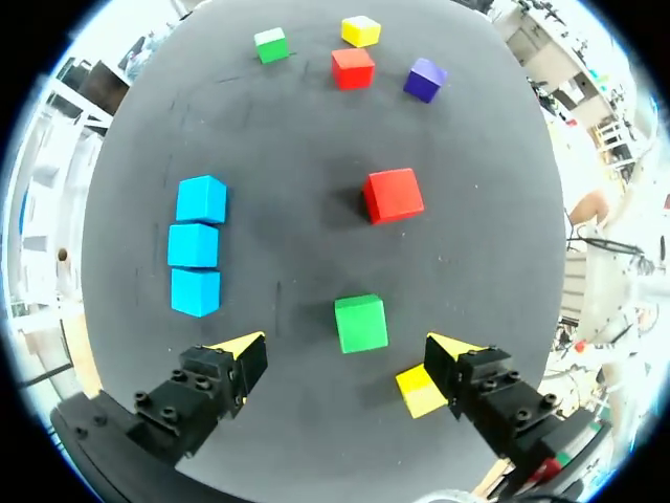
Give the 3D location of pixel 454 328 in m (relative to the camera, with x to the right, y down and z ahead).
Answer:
(0.093, 0.061, 0.163)

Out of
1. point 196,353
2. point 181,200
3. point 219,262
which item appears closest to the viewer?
point 196,353

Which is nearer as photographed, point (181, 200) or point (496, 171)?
point (181, 200)

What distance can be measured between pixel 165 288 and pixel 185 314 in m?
0.032

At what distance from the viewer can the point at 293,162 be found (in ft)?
0.517

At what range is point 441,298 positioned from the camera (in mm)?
162

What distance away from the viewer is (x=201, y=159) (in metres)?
0.153

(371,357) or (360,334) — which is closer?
(360,334)

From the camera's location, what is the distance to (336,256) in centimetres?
15.9

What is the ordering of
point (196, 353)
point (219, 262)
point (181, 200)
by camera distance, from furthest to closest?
point (219, 262) > point (181, 200) > point (196, 353)

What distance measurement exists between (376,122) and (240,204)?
131mm

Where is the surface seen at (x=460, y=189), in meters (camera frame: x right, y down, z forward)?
(0.099, -0.058, 0.165)

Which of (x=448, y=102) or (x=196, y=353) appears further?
(x=448, y=102)

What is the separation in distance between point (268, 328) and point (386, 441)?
6.43 inches

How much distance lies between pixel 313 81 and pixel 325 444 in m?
0.350

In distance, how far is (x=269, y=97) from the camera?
6.18 inches

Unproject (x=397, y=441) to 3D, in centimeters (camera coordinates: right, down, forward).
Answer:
(5.3, 18.7, 15.9)

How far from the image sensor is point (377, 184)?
13.1 centimetres

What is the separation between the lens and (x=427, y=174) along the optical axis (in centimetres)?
16.3

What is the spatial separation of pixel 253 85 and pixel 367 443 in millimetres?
372

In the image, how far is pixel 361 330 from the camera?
129mm

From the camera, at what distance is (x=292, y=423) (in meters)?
0.154

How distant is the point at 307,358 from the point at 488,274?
0.555 feet
